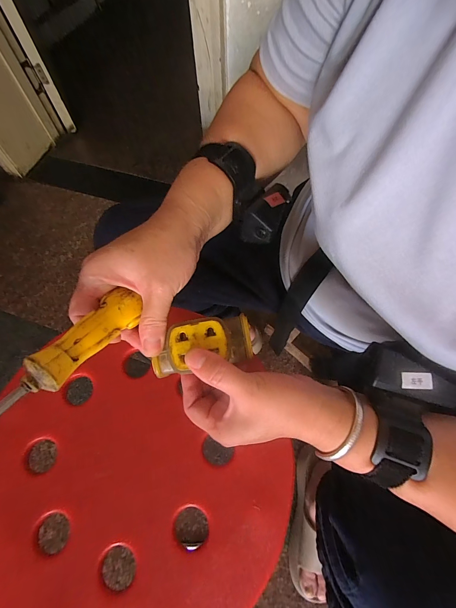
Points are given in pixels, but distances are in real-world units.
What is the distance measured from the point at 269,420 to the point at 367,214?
0.159 m

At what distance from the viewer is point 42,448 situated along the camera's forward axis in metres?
0.277

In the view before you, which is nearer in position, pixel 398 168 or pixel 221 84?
pixel 398 168

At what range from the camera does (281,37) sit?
0.739ft

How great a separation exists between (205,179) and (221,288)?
22.3 cm

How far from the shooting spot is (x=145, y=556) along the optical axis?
9.35 inches

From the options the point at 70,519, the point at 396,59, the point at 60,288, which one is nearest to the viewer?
the point at 396,59

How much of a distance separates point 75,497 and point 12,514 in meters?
0.052

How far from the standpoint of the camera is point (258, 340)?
28.00 inches

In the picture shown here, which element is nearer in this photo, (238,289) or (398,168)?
(398,168)

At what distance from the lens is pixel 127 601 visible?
0.225m

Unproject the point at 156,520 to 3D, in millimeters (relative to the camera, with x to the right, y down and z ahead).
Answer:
(-63, 191, 249)

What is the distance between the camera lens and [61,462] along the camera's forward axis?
0.272m

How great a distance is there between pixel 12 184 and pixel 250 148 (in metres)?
1.135

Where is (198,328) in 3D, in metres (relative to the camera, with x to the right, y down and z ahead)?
(-0.023, 0.019, 0.215)

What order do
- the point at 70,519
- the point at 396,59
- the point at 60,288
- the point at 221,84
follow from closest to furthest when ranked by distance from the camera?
the point at 396,59
the point at 70,519
the point at 221,84
the point at 60,288

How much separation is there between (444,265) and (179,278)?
17.8cm

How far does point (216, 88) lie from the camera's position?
0.574 meters

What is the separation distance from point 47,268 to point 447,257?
100.0cm

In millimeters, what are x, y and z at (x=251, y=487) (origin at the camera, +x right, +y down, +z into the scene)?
(21, 165, 253)

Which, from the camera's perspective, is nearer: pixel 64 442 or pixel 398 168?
pixel 398 168

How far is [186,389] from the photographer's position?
24.3cm

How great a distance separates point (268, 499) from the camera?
249mm
